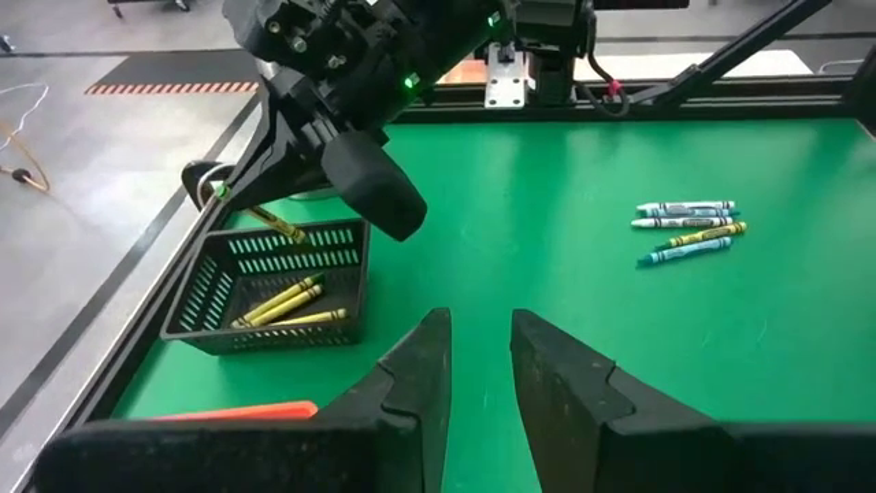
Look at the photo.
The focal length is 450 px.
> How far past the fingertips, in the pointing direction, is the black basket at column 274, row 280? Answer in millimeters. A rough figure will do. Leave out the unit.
292
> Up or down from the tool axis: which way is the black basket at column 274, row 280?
down
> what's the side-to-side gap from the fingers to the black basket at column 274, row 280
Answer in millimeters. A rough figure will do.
172 to the left
